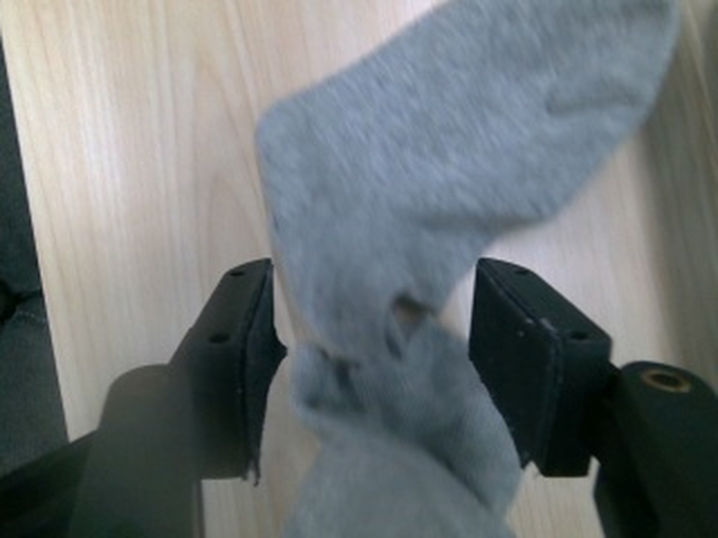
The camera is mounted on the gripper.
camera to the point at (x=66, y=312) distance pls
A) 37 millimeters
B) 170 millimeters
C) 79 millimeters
B
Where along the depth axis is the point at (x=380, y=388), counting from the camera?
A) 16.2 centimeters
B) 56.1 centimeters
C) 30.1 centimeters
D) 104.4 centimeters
A
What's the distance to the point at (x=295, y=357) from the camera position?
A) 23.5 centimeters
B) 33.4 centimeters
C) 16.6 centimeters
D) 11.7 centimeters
C
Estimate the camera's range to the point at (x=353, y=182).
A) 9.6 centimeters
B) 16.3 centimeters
B
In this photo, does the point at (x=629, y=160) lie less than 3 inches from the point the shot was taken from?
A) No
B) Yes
A
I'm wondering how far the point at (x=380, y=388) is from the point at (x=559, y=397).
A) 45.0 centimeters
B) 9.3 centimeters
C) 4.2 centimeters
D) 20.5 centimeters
B
